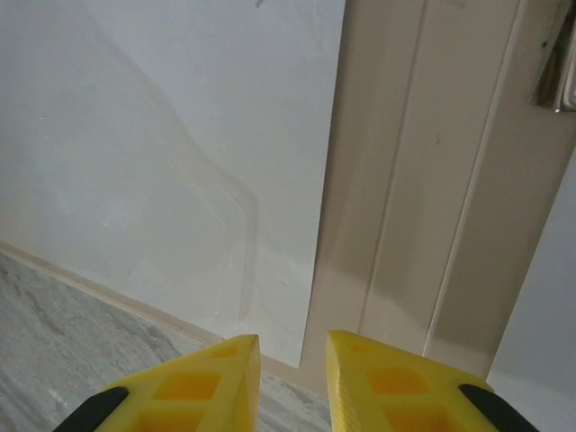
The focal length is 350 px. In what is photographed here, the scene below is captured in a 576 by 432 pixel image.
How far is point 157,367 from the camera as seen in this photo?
7.2cm

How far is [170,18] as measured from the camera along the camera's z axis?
0.371 ft

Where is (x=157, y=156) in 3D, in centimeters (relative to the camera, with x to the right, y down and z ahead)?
(-4.9, -2.2, 13.0)

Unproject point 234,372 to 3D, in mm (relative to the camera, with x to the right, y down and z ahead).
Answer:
(-11, 31, 70)

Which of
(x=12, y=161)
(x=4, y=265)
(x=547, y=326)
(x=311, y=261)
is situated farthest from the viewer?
(x=4, y=265)

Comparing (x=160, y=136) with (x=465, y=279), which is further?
(x=160, y=136)

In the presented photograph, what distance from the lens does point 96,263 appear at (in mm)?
165

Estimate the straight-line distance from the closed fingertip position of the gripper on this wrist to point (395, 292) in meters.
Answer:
0.04

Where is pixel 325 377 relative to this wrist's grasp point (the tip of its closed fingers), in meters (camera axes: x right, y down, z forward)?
(0.012, 0.022, 0.032)

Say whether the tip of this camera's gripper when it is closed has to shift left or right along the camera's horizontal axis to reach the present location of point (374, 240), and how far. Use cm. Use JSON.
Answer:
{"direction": "right", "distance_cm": 2.4}

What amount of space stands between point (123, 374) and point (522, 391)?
17.8 centimetres

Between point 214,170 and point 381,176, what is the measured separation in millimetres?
56

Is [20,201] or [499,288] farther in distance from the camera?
[20,201]

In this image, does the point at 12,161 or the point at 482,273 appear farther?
the point at 12,161

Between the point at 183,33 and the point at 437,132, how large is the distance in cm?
8.5

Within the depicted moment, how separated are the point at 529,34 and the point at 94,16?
138mm

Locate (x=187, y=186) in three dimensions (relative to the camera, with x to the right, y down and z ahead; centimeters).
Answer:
(-3.7, -1.1, 12.8)

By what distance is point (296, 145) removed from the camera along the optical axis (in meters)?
0.11

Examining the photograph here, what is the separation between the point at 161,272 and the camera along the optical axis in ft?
0.48

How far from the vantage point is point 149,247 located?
0.15m

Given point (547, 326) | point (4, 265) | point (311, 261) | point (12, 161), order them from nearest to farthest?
point (547, 326) < point (311, 261) < point (12, 161) < point (4, 265)

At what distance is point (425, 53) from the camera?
0.09m

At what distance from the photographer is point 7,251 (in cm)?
20.2

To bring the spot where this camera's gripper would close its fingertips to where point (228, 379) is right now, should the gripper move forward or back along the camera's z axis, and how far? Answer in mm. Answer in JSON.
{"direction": "back", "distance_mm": 26}

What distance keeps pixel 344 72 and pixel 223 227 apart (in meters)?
0.07

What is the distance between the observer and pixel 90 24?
12.8 cm

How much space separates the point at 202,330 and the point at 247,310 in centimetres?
2.8
